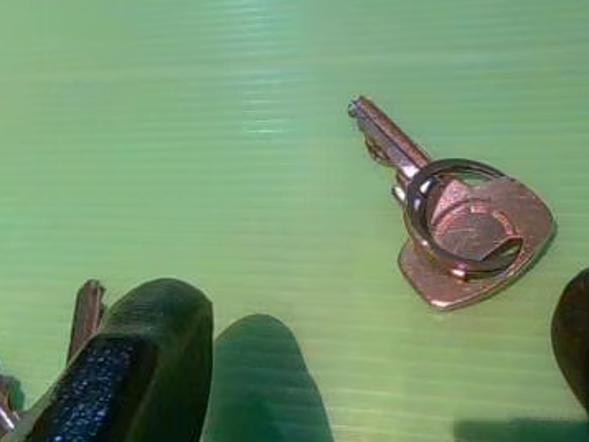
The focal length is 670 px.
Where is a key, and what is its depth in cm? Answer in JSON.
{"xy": [477, 235], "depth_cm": 11.1}
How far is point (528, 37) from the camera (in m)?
0.137
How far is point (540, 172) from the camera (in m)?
0.122
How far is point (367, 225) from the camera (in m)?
0.124
